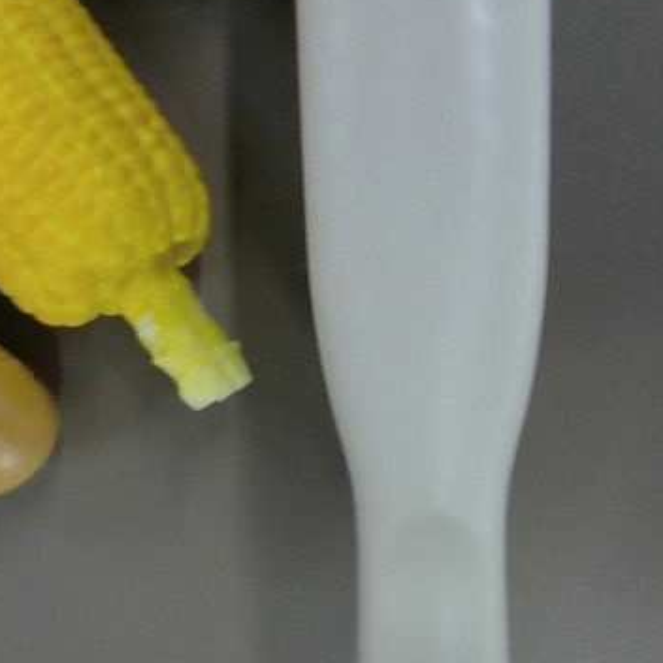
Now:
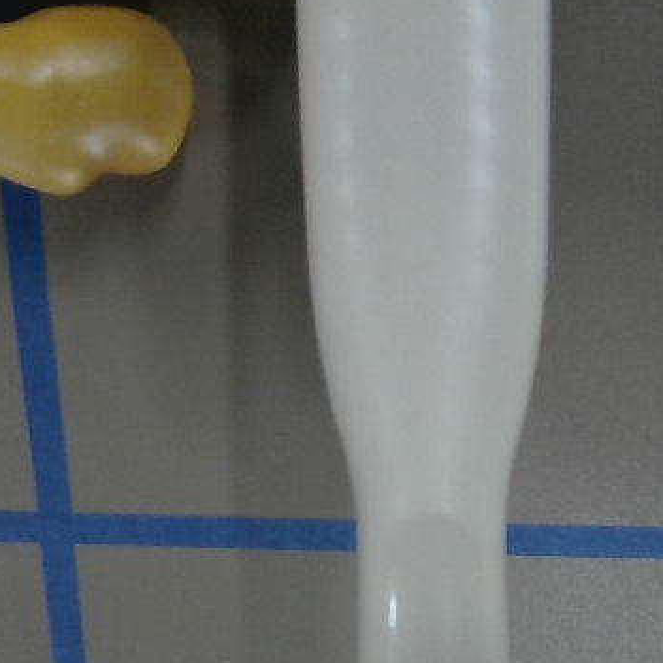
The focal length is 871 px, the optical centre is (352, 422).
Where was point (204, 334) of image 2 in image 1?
[22, 605]
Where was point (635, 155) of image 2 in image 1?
hidden
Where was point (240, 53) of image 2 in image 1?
[75, 355]
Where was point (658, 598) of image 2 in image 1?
out of view
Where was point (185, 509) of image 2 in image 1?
out of view
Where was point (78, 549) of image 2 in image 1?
out of view
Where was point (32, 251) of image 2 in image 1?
out of view
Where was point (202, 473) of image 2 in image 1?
out of view
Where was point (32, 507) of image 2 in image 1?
out of view
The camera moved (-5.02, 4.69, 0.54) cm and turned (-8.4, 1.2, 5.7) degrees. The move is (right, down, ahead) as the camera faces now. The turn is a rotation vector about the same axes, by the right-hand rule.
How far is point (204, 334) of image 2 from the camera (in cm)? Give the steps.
In image 1: (22, 605)
Lens distortion: small
Without the rotation = (22, 605) rotated by (8.4, -1.2, -5.7) degrees = (22, 508)
Parallax in x = 22 - 204 = -182 px
Pixels from centre = 22 - 352 = -330 px
Depth = (focal length × move right - pixels from centre × move ahead) / parallax = (871 × (-5.02) - (-330) × 0.54) / (-182) = (-4372.42 - (-178.2)) / (-182) = -4194.22 / (-182) = 23.0 cm
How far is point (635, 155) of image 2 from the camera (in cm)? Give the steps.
In image 1: hidden, so can't triangulate
Depth by eye ≈ 21.3 cm
